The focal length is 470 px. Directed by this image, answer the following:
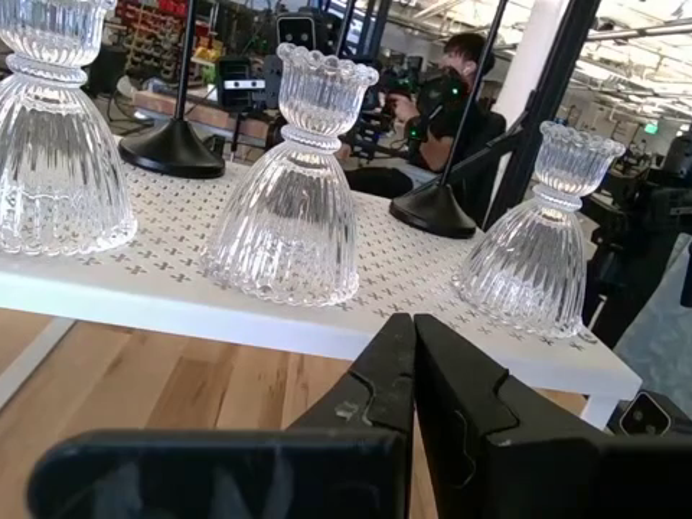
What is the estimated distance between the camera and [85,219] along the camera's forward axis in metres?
0.173

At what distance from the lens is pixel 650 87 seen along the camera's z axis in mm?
2816

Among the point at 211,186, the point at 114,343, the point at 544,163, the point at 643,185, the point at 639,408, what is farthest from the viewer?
the point at 643,185

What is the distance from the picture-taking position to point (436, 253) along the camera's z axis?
263 millimetres

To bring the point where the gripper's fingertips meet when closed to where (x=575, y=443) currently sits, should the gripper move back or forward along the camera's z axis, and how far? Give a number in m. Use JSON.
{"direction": "back", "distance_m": 0.071}

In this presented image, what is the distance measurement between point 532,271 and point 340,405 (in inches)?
6.79

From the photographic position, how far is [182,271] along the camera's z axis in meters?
0.173

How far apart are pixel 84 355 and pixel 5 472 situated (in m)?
0.101

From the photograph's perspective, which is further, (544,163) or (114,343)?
(114,343)

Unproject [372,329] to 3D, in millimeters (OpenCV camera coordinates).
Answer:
(10, 26, 173)

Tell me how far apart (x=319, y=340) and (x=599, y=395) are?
5.09 inches

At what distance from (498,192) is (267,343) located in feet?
2.231

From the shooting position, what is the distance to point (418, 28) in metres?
2.863

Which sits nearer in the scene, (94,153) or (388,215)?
(94,153)

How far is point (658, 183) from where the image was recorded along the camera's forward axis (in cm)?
63.3

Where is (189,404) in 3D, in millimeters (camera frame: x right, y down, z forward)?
(-106, 98, 321)

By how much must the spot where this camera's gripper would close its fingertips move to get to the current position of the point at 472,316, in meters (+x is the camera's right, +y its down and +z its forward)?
(0.039, 0.005, 0.092)

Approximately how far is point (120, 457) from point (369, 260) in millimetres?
198

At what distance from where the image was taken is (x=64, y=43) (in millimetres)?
174

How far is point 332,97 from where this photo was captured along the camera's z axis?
18.2 cm

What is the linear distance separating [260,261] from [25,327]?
27.2 centimetres

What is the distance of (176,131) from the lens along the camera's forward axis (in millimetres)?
299

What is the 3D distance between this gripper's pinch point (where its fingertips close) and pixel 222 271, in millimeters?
92

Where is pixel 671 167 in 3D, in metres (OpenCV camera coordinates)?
(0.462, -0.130, 0.634)

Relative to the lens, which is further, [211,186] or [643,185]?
[643,185]

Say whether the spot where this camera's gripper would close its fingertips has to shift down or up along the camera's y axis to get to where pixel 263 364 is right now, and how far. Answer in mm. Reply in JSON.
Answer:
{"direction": "down", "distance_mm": 65}

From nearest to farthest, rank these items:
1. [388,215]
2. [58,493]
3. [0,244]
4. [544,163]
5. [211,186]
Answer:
1. [58,493]
2. [0,244]
3. [544,163]
4. [211,186]
5. [388,215]
